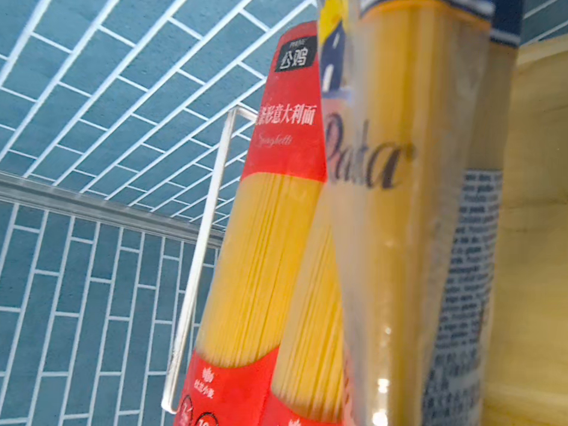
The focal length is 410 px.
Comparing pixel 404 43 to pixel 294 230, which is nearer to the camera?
pixel 404 43

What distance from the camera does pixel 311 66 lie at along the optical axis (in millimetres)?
258

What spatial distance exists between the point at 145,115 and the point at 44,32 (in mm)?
145

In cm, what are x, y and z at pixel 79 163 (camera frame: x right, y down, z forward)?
(-31.2, -7.3, 75.5)

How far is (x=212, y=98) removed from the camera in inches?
22.55

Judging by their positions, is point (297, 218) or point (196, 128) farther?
point (196, 128)

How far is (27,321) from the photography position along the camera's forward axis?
2.545ft

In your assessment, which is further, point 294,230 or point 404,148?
point 294,230

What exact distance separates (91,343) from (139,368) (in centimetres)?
9.4

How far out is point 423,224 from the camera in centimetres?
6.7

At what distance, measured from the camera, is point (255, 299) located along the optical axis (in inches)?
9.80

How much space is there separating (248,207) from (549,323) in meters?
0.185

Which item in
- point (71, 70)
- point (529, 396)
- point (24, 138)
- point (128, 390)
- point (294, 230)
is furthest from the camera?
point (128, 390)

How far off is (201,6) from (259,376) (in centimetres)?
35.0

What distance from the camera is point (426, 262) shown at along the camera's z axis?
67 mm

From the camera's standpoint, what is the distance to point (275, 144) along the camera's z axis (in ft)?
0.871

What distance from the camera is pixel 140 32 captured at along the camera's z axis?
0.481 meters

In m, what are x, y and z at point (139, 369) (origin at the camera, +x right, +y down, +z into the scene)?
(-0.256, 0.276, 0.853)

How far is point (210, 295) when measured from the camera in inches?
11.17

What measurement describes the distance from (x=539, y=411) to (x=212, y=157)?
24.97 inches

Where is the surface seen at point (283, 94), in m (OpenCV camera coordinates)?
(0.003, -0.071, 0.272)

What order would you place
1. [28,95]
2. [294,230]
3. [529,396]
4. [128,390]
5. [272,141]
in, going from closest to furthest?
[529,396], [294,230], [272,141], [28,95], [128,390]
